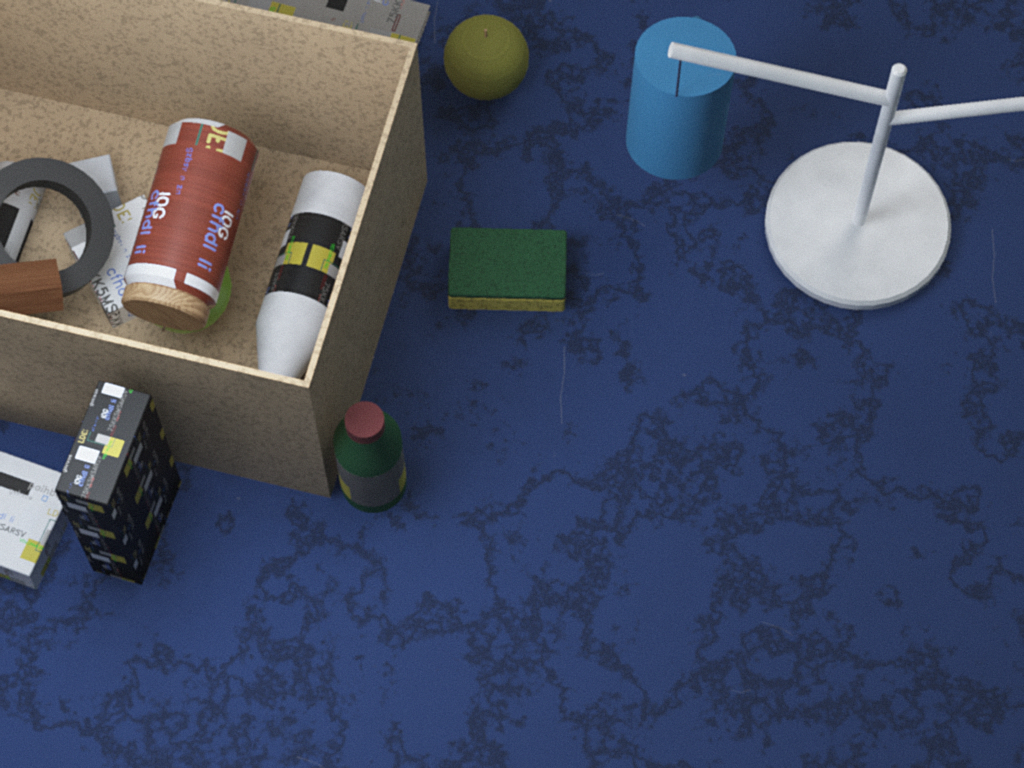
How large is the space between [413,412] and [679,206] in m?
0.293

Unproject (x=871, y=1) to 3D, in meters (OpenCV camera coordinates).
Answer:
(0.318, -0.338, 2.158)

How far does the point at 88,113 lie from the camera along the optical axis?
6.928 feet

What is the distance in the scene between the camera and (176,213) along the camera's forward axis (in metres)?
1.874

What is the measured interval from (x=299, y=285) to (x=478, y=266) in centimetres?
15.2

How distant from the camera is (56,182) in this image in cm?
196.8

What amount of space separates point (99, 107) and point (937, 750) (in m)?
0.889

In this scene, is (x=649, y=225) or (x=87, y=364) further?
(x=649, y=225)

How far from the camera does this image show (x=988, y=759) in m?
1.879

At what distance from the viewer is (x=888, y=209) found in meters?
2.058

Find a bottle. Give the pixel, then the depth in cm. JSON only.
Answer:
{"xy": [370, 458], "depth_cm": 187.4}

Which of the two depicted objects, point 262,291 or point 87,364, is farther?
point 262,291

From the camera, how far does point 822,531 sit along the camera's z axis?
1956 mm

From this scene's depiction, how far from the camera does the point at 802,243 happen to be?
2.045 m

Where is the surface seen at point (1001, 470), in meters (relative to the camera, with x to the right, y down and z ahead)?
(0.396, 0.070, 1.977)

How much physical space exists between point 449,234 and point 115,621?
0.431 metres

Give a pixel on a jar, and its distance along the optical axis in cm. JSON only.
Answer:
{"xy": [189, 224], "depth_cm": 187.3}

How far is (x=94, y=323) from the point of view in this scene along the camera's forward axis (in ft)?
6.660

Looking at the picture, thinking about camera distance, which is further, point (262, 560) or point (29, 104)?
point (29, 104)
